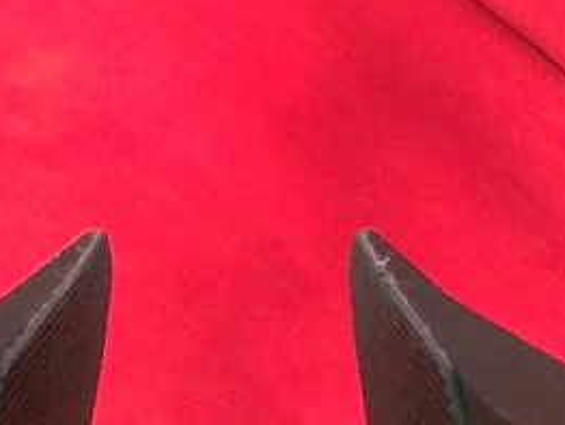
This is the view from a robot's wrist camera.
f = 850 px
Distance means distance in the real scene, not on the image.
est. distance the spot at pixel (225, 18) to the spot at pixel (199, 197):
1.8 inches
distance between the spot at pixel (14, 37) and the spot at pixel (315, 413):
4.9 inches
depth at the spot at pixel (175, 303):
8.6 inches
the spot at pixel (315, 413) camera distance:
8.5 inches
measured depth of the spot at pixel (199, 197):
8.4 inches
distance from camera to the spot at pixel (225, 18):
8.1 inches
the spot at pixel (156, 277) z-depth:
8.6 inches
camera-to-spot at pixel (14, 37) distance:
8.5 inches
